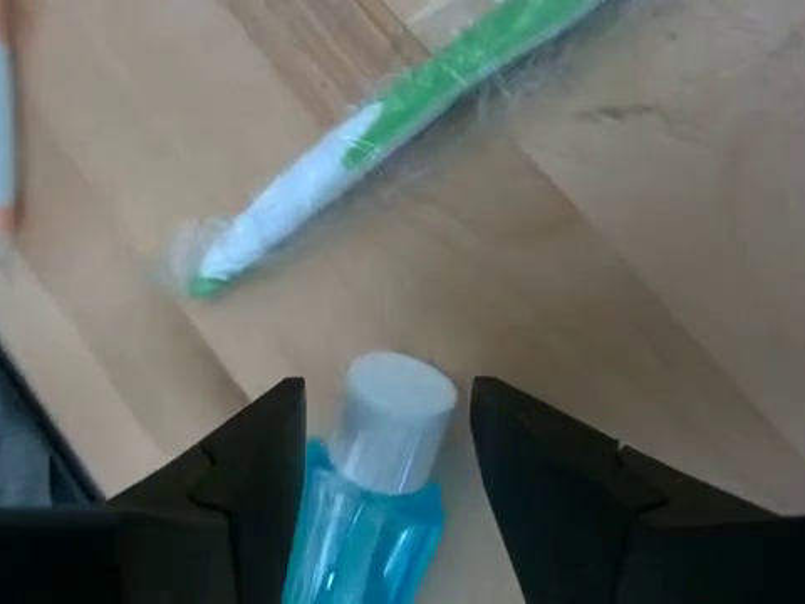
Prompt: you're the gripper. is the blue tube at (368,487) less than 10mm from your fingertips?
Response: Nope.

